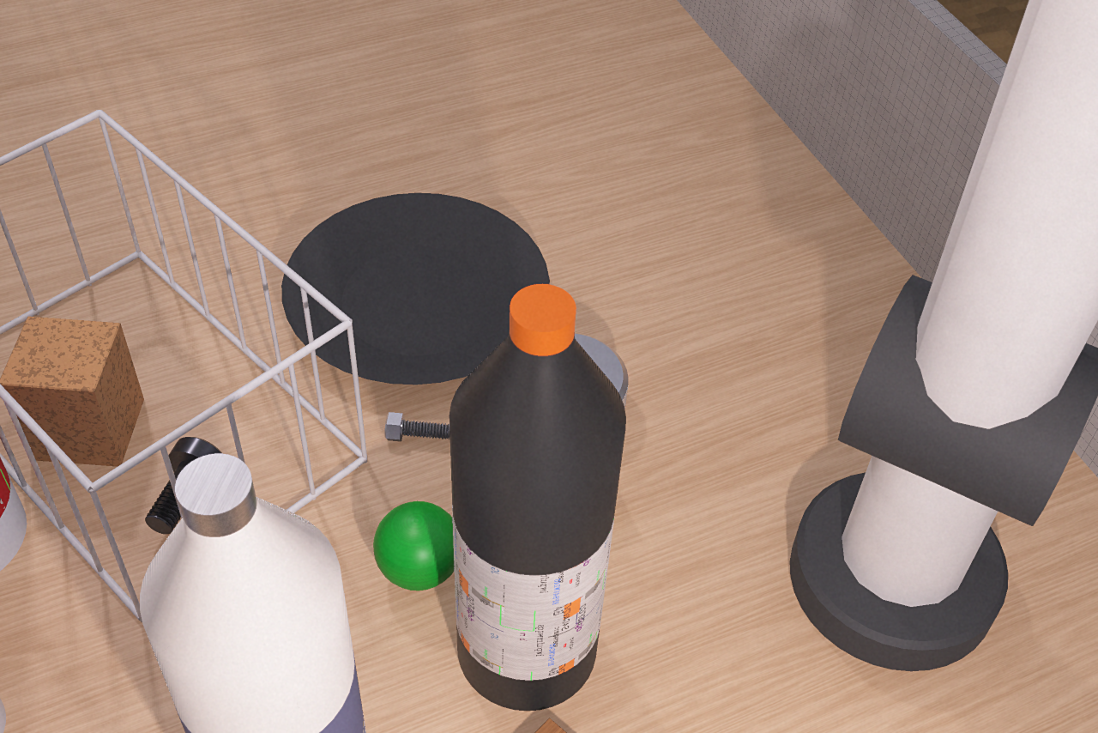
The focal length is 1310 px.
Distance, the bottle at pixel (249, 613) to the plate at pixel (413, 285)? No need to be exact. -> The estimated distance from the plate at pixel (413, 285) to the bottle at pixel (249, 613) is 0.51 metres.
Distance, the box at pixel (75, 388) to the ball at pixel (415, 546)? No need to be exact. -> The estimated distance from the ball at pixel (415, 546) to the box at pixel (75, 388) is 0.24 metres.
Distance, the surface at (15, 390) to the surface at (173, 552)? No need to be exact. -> The estimated distance from the surface at (173, 552) to the surface at (15, 390) is 0.36 metres.
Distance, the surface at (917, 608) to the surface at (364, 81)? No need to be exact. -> The estimated distance from the surface at (364, 81) to the surface at (917, 608) is 0.68 metres.
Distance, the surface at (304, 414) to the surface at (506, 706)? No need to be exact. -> The estimated distance from the surface at (506, 706) to the surface at (304, 414) is 0.27 metres.
